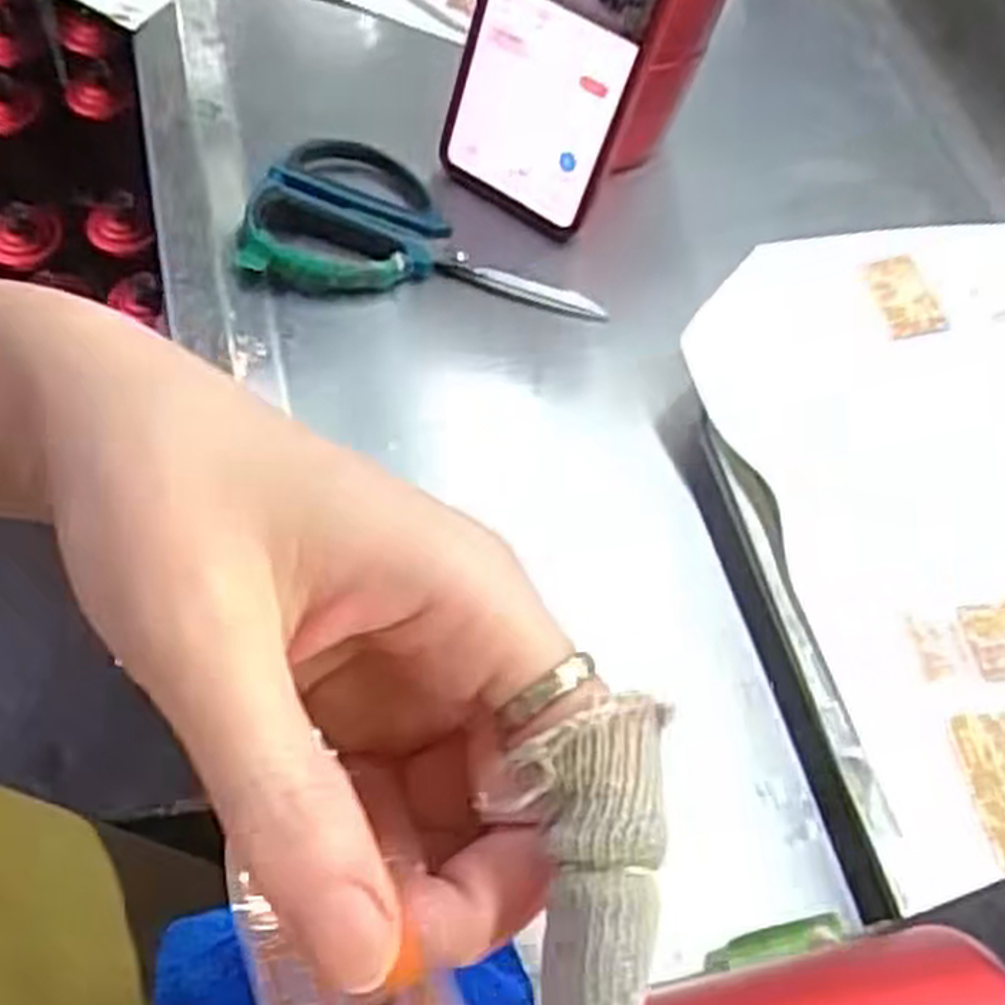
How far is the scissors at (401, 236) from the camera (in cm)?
50.2
